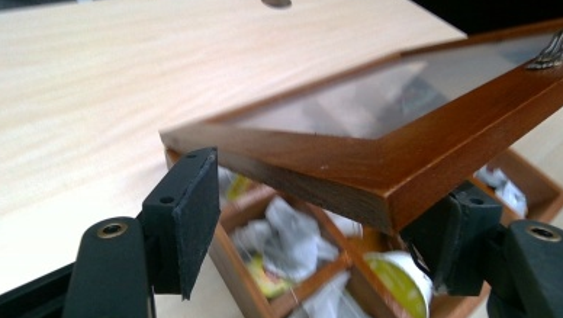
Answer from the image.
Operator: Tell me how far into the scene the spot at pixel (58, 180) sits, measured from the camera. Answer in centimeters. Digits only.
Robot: 24.6
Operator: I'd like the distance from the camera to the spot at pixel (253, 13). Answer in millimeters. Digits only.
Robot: 455
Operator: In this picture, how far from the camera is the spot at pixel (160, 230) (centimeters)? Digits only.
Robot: 6.7
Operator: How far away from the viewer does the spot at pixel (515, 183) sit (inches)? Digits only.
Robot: 10.7
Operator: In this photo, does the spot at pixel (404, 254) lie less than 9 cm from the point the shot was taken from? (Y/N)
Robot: N
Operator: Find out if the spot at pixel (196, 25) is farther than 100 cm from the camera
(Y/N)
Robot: N
